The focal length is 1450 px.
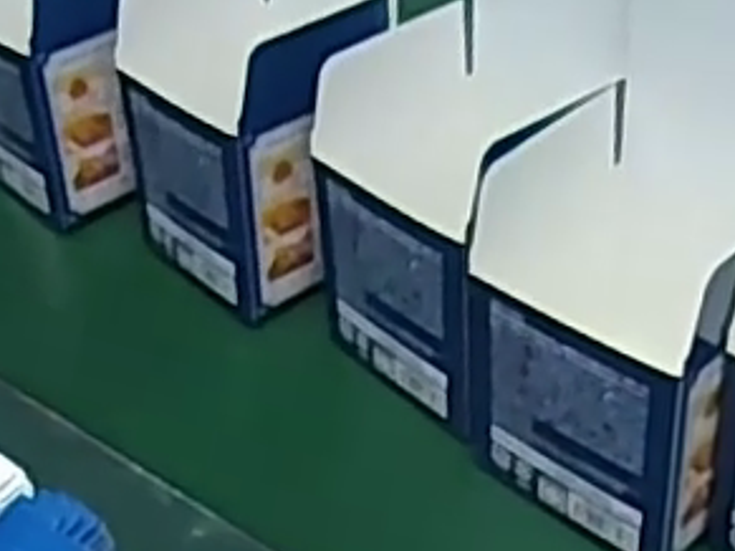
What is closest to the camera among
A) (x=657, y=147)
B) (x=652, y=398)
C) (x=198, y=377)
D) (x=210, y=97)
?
(x=652, y=398)

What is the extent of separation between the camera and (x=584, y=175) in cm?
52.3

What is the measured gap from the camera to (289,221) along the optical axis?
1.880 feet

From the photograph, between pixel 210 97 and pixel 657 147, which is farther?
pixel 210 97

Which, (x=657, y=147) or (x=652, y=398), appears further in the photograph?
(x=657, y=147)

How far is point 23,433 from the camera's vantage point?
558mm

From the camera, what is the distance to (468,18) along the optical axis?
553mm

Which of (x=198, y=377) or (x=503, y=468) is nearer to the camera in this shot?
(x=503, y=468)

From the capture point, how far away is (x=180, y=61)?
59.4cm

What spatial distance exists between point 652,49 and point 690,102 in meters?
0.02

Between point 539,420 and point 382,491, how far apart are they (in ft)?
0.78

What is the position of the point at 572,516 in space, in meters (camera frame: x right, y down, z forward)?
(0.069, 0.082, 0.501)

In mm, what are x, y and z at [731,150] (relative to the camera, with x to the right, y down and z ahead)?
(120, -42, 486)

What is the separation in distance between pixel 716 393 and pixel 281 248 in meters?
0.20

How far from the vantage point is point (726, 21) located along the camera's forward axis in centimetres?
46.3

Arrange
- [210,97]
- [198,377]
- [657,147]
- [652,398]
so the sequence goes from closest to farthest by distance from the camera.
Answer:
[652,398], [657,147], [210,97], [198,377]

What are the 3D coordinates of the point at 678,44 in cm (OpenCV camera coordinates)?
(10.2, -7.6, 47.9)

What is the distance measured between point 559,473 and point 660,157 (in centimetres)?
11.4

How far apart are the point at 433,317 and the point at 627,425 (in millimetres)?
86

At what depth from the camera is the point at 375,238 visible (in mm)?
523

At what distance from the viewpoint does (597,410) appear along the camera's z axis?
468 mm

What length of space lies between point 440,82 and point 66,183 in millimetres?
181

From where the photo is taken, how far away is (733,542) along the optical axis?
1.591 ft
